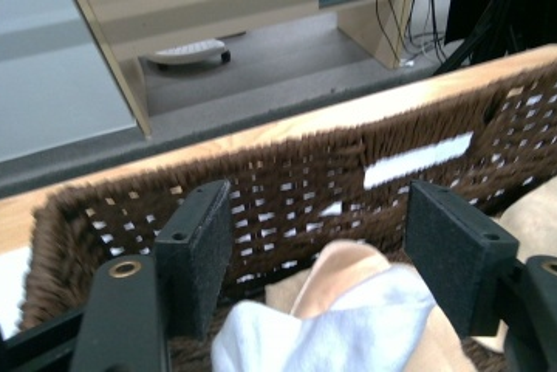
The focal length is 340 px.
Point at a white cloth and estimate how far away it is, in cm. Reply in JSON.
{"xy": [361, 337], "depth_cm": 14.4}
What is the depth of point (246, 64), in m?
1.795
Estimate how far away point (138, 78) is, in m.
1.601
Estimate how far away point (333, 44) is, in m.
1.864
